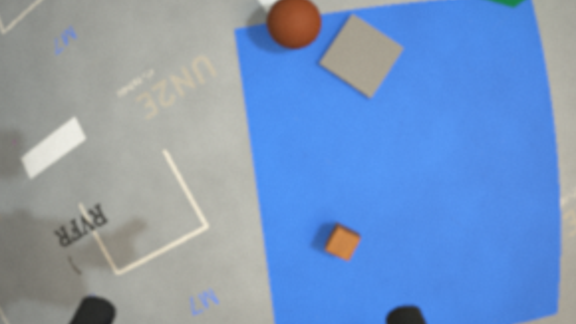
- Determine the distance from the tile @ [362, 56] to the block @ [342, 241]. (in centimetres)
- 14.4 cm
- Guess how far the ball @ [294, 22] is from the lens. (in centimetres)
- 29.6 cm
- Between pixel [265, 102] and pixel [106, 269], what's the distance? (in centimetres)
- 21.4 cm
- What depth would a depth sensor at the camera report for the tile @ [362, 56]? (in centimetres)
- 32.9 cm
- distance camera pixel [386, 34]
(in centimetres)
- 33.2 cm
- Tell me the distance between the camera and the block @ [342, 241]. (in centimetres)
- 32.5 cm
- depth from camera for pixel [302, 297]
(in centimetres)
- 35.2 cm
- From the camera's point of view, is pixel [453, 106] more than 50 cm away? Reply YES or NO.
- NO
